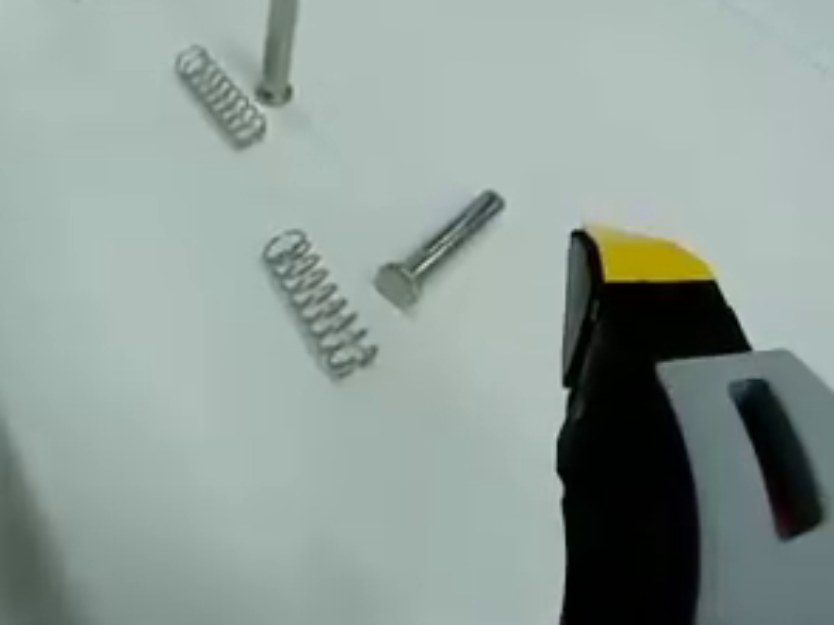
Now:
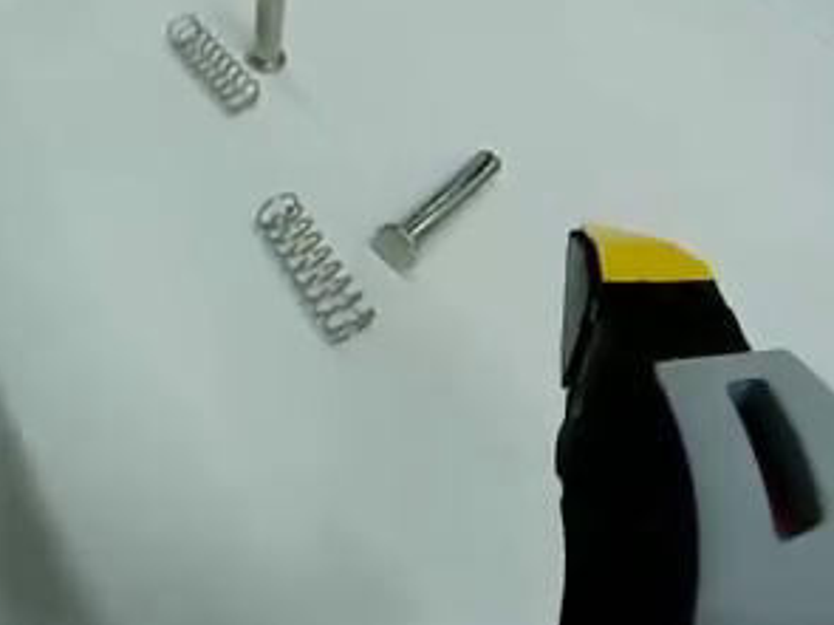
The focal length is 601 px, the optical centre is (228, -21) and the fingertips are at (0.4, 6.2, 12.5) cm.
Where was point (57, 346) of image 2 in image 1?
[60, 368]
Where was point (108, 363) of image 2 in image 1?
[111, 388]
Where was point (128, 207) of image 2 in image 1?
[134, 238]
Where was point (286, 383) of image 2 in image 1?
[286, 412]
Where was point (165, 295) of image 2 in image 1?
[170, 326]
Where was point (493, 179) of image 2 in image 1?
[496, 218]
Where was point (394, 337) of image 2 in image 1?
[395, 374]
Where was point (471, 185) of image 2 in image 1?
[474, 225]
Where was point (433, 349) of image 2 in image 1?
[433, 386]
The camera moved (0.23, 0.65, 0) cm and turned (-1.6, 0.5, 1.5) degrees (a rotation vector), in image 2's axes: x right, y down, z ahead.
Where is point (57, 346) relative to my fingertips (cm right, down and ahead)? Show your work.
Same point in image 1: (60, 368)
Lens distortion: too large to triangulate
Depth by eye ≈ 14.5 cm
Right of the camera ≈ -4.9 cm
Down from the camera ≈ 10.6 cm
From the fingertips = (right, down, depth) − fingertips = (-4.9, 10.6, 14.5) − (0.4, 6.2, 12.5) = (-5.3, 4.4, 2.0) cm
Would the fingertips close on that exact spot? no
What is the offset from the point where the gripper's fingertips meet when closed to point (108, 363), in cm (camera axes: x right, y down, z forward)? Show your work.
Same point in image 1: (111, 388)
Lens distortion: noticeable, but triangulation still works here
With the camera's turn undone = (111, 388) rotated by (1.6, -0.5, -1.5) degrees = (118, 367)
Parallax in x = 118 − 108 = 10 px
Pixels from centre = 118 − 228 = -110 px
Depth = (focal length × move right − pixels from centre × move ahead) ÷ parallax = (601 × 0.23 − (-110) × 0) ÷ 10 = (138.23 − 0) ÷ 10 = 138.23 ÷ 10 = 13.8 cm
Right of the camera ≈ -3.3 cm
Down from the camera ≈ 10.5 cm
From the fingertips = (right, down, depth) − fingertips = (-3.3, 10.5, 13.8) − (0.4, 6.2, 12.5) = (-3.7, 4.3, 1.3) cm
Would the fingertips close on that exact spot? no
